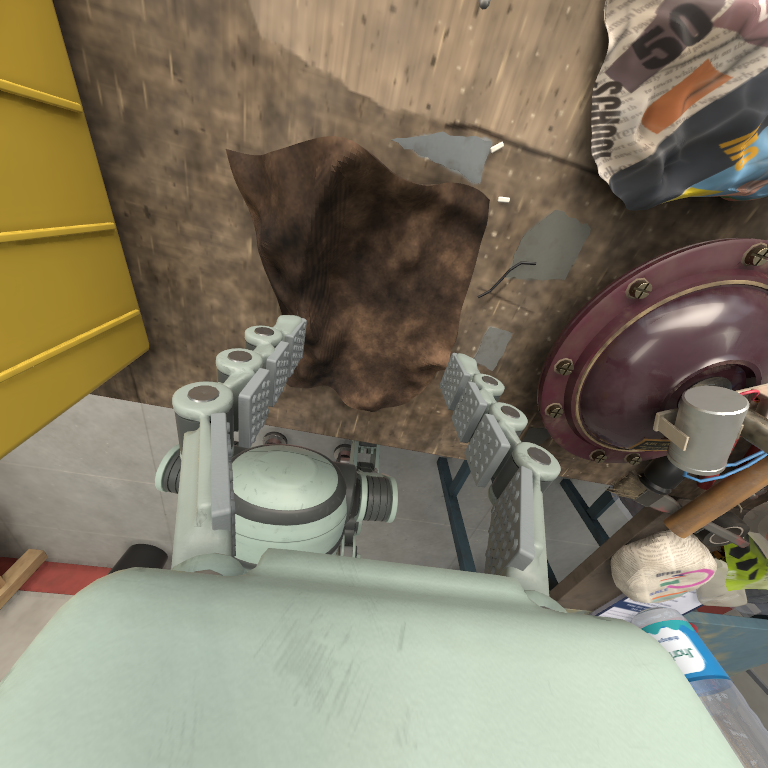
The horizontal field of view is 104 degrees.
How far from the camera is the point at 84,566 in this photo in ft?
5.37

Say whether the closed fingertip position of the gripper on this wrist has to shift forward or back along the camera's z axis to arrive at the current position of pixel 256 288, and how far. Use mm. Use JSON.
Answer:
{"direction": "forward", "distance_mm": 77}

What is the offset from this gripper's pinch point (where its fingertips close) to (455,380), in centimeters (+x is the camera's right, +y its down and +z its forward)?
(4.0, 0.7, 0.1)

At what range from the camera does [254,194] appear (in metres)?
0.17

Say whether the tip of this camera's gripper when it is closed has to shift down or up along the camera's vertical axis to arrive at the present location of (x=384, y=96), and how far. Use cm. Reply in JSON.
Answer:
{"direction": "up", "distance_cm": 15.6}

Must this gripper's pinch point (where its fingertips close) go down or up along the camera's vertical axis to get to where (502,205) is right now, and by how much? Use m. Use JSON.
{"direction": "up", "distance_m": 0.111}

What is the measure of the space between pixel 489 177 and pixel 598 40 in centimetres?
7.7

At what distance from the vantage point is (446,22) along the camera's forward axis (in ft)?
0.51

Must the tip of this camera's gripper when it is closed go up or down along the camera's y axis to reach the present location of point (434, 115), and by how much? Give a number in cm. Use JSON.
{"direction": "up", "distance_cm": 14.9}

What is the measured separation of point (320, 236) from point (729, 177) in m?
0.22

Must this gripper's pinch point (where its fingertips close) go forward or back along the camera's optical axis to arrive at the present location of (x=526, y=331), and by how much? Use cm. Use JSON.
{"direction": "forward", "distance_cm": 9.9}

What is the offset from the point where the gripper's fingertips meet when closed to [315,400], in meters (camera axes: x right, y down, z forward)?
(-0.061, 0.024, 0.132)

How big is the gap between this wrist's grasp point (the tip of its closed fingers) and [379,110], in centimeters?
15.3

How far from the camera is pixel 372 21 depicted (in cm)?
15.5

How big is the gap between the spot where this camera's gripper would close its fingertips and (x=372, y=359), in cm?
11.0

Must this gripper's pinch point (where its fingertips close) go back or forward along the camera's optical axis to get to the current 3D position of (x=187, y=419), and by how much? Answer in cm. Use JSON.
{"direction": "back", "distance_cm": 6.9}

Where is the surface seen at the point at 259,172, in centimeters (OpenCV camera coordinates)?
(-7.0, -12.0, 16.9)

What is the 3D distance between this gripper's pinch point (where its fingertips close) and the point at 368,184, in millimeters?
104

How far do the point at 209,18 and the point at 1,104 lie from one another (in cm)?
10.5

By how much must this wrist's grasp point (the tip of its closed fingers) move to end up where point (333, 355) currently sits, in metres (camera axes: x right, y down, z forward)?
(-0.038, -0.015, 0.097)
